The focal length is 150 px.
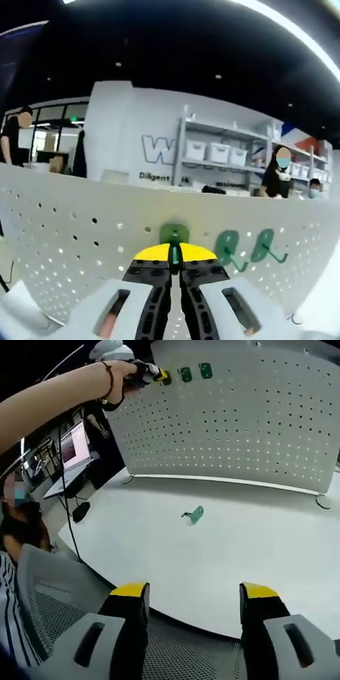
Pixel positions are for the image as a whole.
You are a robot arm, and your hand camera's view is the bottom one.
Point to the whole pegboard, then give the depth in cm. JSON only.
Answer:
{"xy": [240, 418], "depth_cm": 26.9}

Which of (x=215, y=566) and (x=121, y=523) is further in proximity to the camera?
(x=121, y=523)

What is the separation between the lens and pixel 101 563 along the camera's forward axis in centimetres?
31.2

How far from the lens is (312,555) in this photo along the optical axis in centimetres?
16.7

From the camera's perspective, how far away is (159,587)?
0.768ft

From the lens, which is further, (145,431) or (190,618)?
(145,431)

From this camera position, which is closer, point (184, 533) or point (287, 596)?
point (287, 596)

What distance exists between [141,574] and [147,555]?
0.145 ft

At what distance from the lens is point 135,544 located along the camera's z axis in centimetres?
32.8

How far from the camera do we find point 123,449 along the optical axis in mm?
538

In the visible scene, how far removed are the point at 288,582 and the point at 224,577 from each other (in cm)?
11.0

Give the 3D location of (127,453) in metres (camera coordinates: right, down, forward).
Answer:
(-0.171, -0.219, 0.544)

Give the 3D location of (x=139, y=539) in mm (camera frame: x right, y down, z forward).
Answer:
(-70, 66, 335)

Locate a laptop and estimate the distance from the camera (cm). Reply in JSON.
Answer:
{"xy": [73, 446], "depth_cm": 69.4}

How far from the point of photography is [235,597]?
180mm

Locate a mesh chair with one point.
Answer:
(56, 595)

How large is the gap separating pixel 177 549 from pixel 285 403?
391 millimetres

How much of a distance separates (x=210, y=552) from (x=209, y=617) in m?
0.12

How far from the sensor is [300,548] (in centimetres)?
19.0

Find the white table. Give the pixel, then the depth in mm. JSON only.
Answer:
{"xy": [254, 552], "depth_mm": 224}

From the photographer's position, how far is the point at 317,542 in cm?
17.8

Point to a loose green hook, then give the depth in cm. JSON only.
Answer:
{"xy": [195, 514], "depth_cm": 31.7}
